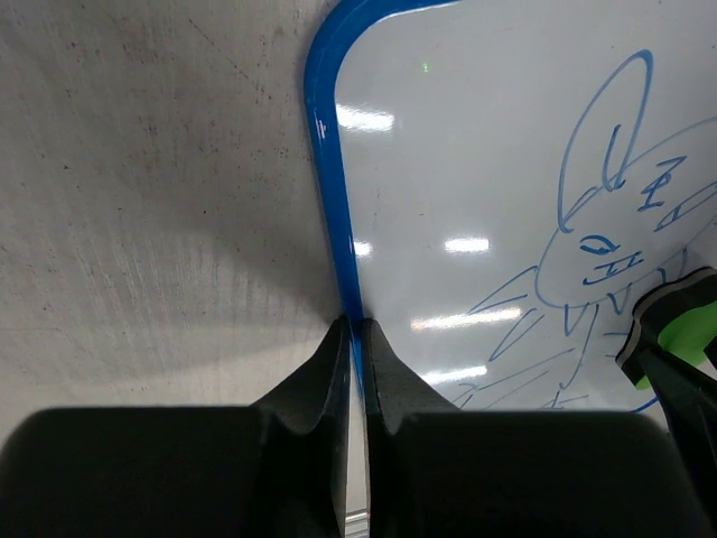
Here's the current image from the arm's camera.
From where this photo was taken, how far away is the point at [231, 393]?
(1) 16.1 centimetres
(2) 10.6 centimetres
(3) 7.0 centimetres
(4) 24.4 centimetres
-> (1)
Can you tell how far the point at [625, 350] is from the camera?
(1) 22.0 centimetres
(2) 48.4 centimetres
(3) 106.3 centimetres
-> (1)
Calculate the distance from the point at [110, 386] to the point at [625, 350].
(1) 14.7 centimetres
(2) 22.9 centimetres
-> (2)
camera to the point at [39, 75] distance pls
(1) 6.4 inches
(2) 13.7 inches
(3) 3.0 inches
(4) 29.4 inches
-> (3)
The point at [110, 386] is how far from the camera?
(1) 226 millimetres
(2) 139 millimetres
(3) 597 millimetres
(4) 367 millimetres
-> (2)
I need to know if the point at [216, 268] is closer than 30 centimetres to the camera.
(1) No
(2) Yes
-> (2)
